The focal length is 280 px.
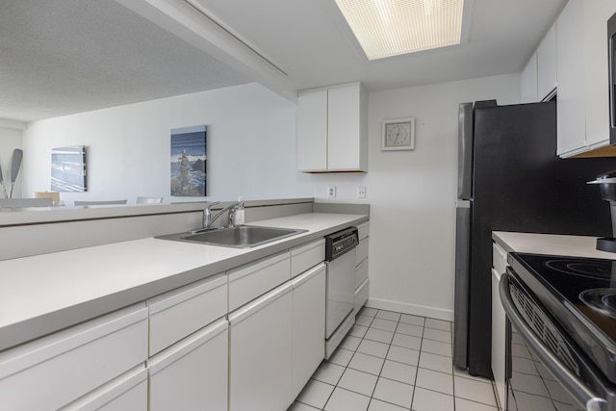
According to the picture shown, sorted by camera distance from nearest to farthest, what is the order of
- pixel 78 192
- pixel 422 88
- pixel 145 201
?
pixel 422 88
pixel 145 201
pixel 78 192

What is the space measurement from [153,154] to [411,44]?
3.28 m

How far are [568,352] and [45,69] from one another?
4.29 meters

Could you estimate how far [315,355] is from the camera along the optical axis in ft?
5.21

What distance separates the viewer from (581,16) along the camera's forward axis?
121 cm

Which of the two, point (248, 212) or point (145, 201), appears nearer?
point (248, 212)

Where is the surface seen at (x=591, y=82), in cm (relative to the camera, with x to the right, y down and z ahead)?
(112, -49, 111)

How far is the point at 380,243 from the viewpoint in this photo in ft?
8.79

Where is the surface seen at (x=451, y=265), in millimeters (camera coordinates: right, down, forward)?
(1235, 512, 2426)

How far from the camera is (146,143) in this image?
373 centimetres

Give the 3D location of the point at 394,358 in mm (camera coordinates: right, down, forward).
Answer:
(569, 1010, 1865)

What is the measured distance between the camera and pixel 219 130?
3252 millimetres

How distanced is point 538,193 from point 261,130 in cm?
244

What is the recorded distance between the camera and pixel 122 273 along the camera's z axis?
765mm

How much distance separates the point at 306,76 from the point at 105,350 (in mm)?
2275

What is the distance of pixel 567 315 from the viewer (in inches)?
22.9

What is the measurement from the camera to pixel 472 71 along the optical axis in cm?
221

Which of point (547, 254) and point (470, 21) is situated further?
point (470, 21)

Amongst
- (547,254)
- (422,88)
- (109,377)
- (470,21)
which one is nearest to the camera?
(109,377)

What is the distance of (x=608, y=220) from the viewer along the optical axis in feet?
4.70

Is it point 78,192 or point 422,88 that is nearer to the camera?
point 422,88

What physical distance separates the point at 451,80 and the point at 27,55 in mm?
3793

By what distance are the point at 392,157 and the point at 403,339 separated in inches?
60.1
